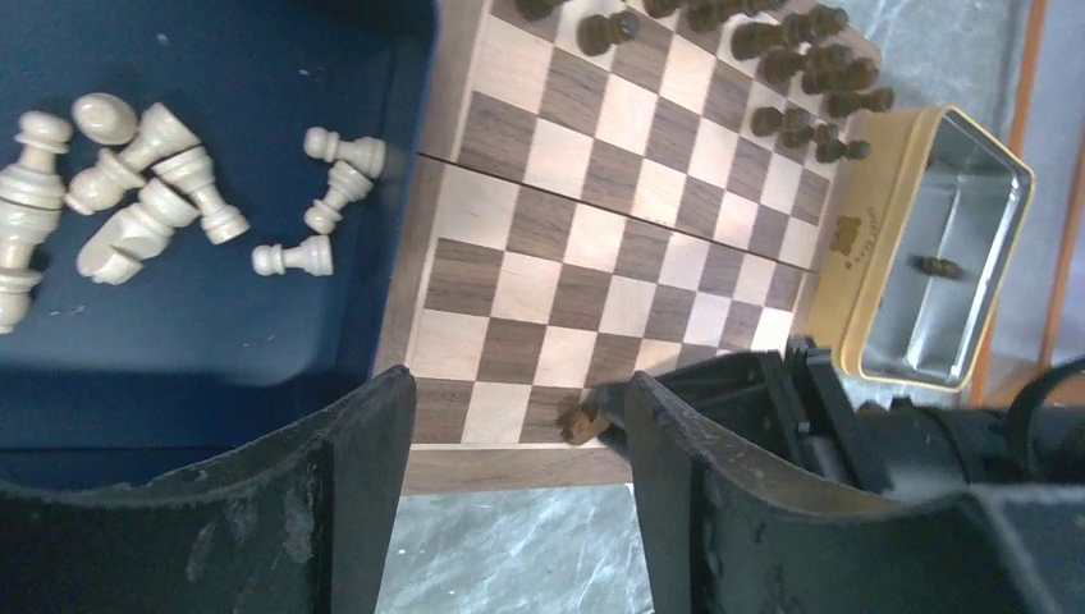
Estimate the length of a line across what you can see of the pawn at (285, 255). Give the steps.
Actual size ≈ 2.7 cm
Endpoints: (252, 255), (330, 255)
Size in pixels = 330 - 252 = 78 px
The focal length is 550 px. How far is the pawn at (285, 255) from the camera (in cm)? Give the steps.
Depth = focal length × actual size / size in pixels = 550 × 2.7 / 78 = 19.0 cm
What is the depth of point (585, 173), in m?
0.25
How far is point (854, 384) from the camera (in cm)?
46.8
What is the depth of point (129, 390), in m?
0.20
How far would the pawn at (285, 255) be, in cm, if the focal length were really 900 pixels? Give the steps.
Depth = focal length × actual size / size in pixels = 900 × 2.7 / 78 = 31.2 cm
